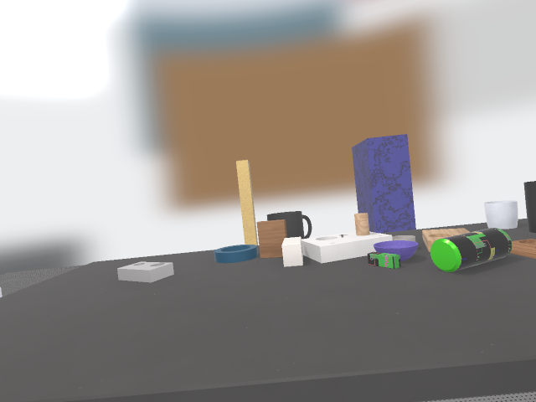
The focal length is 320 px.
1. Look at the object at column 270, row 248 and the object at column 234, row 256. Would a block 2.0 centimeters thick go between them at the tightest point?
No
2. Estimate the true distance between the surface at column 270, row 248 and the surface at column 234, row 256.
8.6 centimeters
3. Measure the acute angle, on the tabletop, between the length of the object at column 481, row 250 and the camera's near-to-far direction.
67°
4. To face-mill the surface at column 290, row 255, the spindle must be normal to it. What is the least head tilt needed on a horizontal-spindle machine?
0°
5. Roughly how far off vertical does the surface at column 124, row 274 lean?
0°
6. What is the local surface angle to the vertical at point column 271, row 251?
0°
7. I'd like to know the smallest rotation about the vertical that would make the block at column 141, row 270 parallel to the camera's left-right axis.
31°
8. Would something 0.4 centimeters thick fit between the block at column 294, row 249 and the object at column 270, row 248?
Yes
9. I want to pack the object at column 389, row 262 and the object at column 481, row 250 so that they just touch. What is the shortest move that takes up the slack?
5.0 centimeters
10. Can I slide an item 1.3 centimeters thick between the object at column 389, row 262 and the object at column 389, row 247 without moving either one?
No
